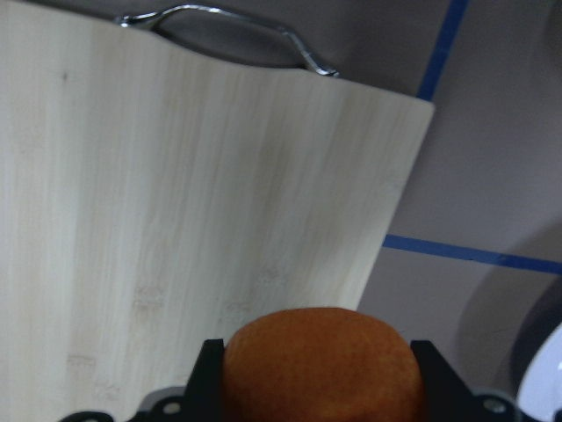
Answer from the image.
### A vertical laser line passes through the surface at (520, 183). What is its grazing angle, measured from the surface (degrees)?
90°.

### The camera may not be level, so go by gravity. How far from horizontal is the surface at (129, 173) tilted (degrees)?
2°.

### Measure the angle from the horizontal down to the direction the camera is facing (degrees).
67°.

